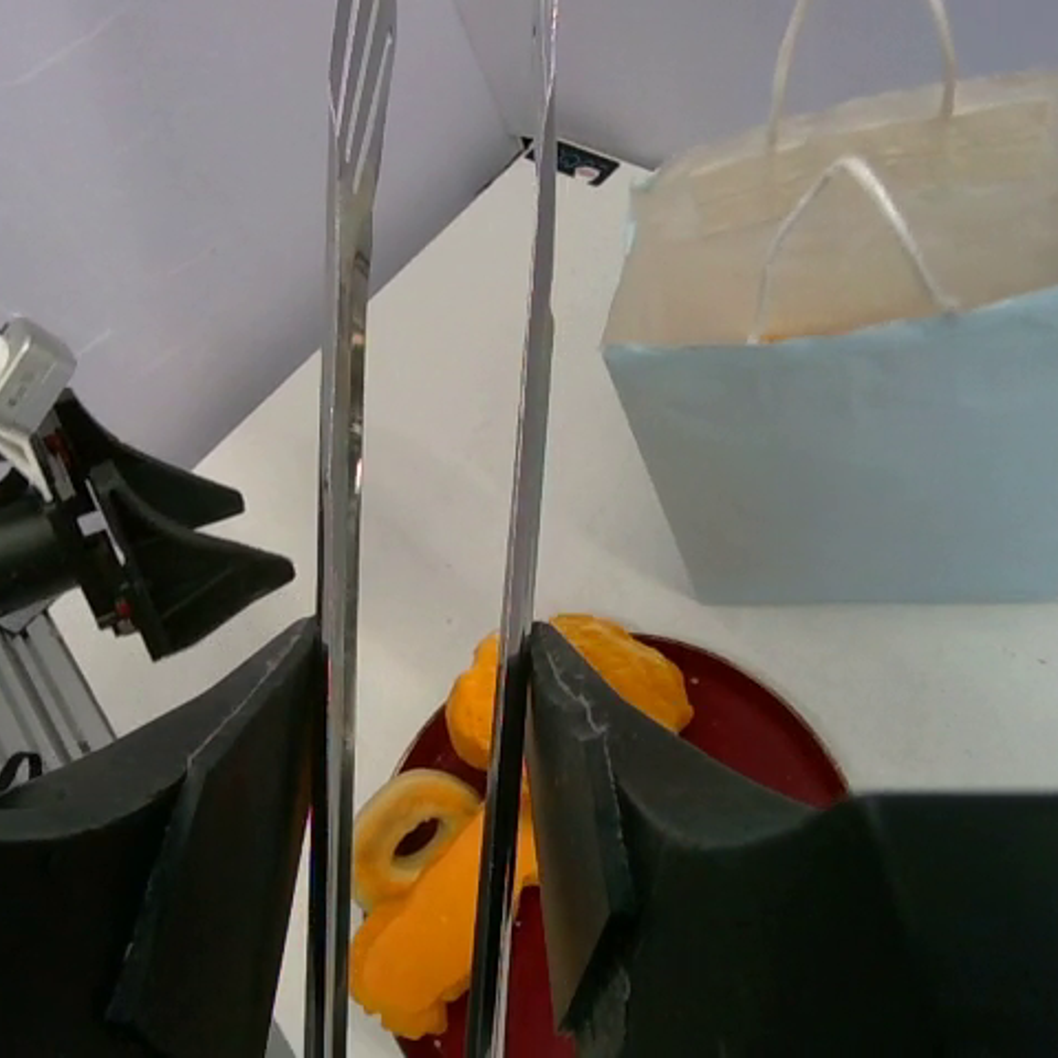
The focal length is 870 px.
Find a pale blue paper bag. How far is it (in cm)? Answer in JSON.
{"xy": [902, 441], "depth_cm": 38.7}
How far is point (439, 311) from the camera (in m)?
0.833
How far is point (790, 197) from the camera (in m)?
0.435
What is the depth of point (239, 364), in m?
0.874
